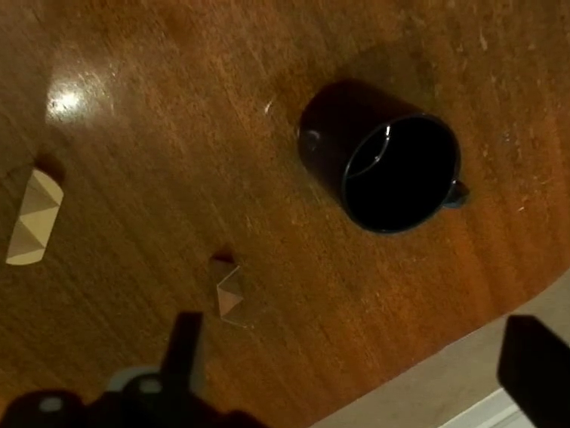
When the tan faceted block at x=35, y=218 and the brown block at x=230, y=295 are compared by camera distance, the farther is the brown block.
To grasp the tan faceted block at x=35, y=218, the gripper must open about 2 centimetres.
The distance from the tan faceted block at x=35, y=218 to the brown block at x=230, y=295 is 16 centimetres.
